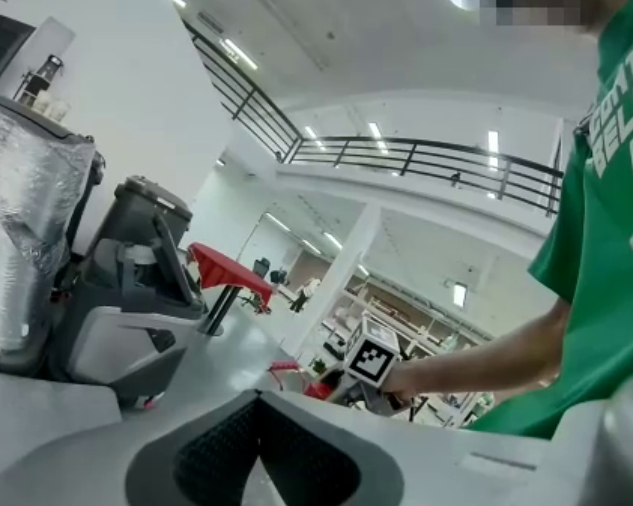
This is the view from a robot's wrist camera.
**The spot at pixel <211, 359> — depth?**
It's about 165 cm away.

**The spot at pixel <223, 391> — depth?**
It's about 137 cm away.

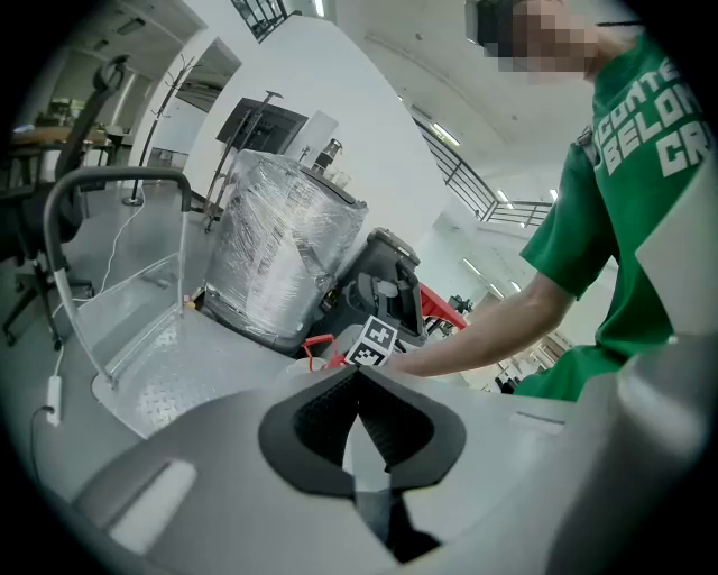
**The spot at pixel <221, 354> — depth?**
It's about 64 cm away.

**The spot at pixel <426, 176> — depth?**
It's about 197 cm away.

